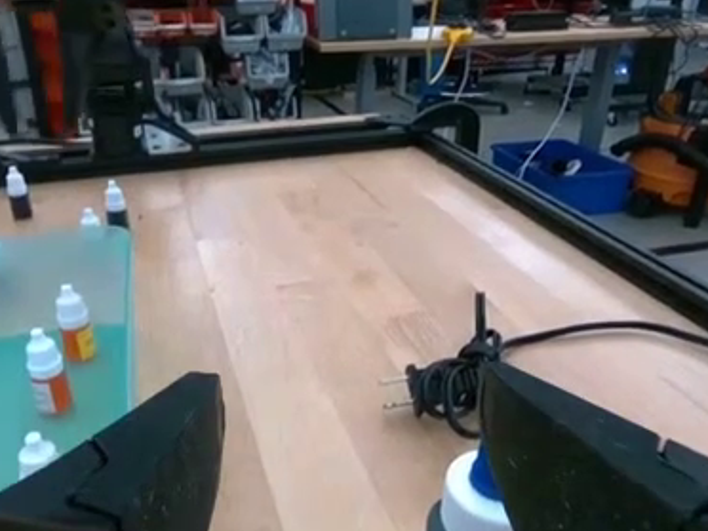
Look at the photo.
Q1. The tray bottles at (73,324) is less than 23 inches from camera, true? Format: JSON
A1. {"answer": true}

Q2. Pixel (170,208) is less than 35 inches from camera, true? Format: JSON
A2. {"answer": true}

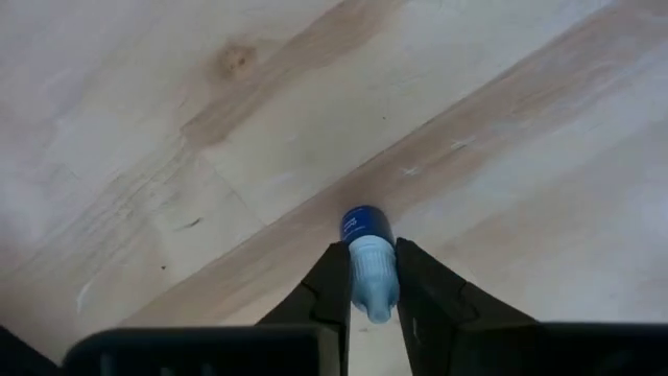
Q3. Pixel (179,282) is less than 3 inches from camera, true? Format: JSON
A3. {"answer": false}

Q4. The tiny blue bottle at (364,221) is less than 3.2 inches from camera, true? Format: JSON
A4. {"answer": false}

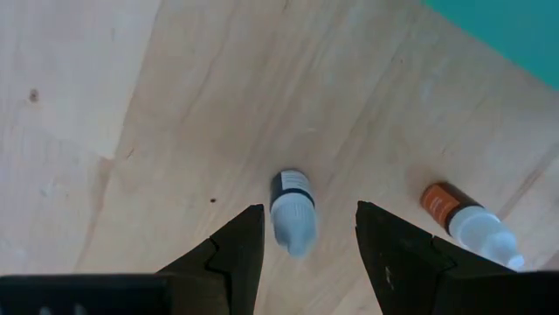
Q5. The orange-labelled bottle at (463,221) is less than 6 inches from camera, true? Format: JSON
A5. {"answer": true}

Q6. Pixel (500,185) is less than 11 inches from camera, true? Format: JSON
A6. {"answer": true}

